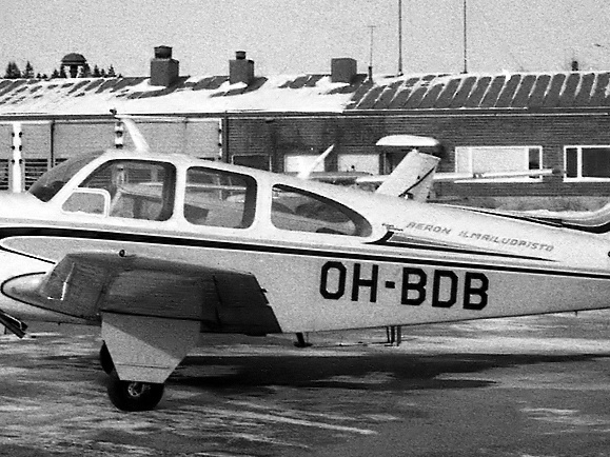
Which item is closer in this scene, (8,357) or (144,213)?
(144,213)

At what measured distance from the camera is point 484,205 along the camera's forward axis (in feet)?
135

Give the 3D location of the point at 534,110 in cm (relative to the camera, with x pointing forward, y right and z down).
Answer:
(4123, 735, -380)

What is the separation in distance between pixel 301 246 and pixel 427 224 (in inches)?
43.0

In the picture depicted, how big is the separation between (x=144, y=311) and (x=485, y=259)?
9.61 feet

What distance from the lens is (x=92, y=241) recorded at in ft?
32.5

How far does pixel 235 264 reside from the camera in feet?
33.2

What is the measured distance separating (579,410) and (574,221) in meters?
2.08

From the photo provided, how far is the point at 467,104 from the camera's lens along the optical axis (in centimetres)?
4245

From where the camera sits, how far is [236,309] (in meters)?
9.86

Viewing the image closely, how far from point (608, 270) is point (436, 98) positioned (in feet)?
107

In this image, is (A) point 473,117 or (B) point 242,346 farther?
(A) point 473,117

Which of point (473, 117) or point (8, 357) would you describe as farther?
point (473, 117)

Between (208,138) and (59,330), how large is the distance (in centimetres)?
2598

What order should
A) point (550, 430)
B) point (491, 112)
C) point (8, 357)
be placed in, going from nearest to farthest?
point (550, 430) < point (8, 357) < point (491, 112)

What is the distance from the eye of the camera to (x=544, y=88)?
1689 inches

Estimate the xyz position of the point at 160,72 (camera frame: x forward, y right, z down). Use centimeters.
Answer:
(4771, -539, -585)

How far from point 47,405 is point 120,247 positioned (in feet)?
4.35

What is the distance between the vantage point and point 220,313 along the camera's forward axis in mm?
9876

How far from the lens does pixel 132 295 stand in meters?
9.26

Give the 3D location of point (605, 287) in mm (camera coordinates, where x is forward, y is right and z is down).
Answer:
(10763, 2505, 497)

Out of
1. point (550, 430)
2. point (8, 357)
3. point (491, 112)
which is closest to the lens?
point (550, 430)

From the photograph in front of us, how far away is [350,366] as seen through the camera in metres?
12.0
